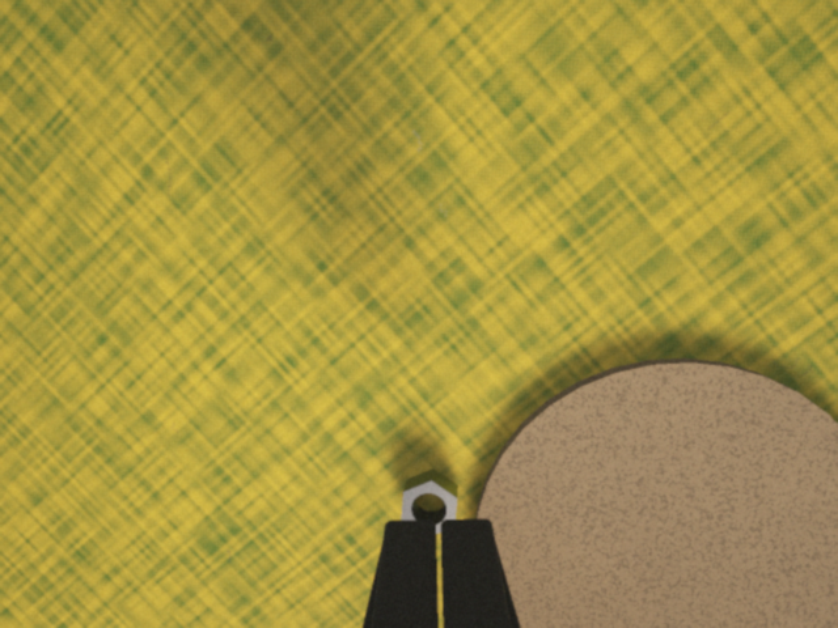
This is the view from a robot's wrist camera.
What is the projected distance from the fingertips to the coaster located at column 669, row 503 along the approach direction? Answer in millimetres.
27 millimetres.

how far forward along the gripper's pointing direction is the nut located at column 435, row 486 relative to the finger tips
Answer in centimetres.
2.8 centimetres.

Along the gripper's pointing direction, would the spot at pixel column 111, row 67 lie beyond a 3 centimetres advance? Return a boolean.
True

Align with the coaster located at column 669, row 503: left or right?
Right.

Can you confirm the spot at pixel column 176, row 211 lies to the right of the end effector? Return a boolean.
False

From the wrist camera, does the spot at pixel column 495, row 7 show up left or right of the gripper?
Right.

